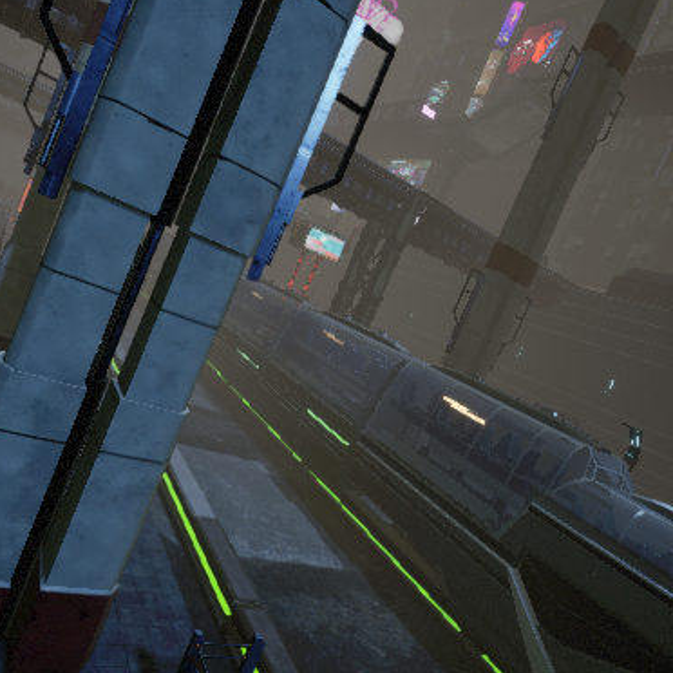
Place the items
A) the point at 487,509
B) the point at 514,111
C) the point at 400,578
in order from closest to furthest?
the point at 487,509 → the point at 400,578 → the point at 514,111

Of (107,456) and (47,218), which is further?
(47,218)

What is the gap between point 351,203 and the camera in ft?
92.7

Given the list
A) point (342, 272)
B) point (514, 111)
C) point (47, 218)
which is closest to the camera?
point (47, 218)

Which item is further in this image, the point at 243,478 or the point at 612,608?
the point at 243,478

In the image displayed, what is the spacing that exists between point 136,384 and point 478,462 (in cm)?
1028

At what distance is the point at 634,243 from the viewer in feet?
145

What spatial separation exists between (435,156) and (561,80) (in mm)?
16552

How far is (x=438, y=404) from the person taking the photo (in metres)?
17.0

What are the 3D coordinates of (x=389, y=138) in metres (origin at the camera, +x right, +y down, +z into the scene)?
(5.54, -20.72, 60.88)

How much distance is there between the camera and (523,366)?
120 feet

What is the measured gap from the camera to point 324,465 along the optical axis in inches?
778

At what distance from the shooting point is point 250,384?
2626 cm

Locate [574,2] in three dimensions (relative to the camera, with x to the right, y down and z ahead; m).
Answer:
(24.83, -34.89, 61.29)

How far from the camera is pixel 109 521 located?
269 inches

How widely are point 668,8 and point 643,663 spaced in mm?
55163

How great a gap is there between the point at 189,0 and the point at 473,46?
77233 millimetres

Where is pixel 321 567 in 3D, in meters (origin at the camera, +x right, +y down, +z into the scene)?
(-0.42, 6.20, 15.50)

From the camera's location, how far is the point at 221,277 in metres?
6.76

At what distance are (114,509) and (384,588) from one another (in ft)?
36.1

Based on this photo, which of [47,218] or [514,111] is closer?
[47,218]

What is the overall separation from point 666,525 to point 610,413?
608 cm

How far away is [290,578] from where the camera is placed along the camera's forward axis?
14.2 meters
